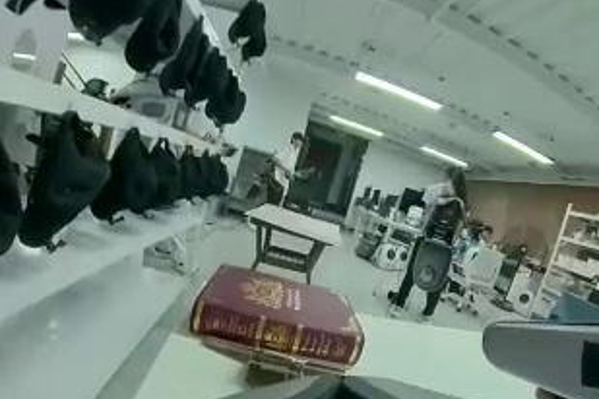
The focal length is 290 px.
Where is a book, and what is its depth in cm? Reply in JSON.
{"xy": [278, 316], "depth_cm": 36.1}
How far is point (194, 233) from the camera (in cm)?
172.9
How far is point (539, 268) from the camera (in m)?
4.421
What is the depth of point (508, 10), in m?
1.901
